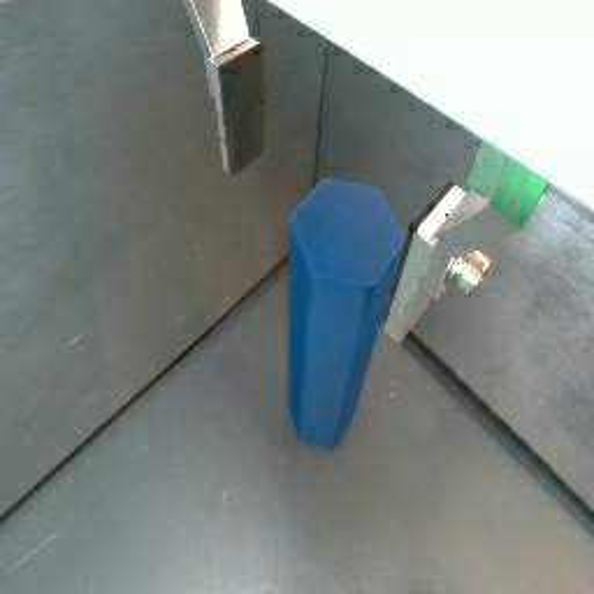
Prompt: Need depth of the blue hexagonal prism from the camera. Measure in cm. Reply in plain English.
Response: 15.5 cm from the camera.

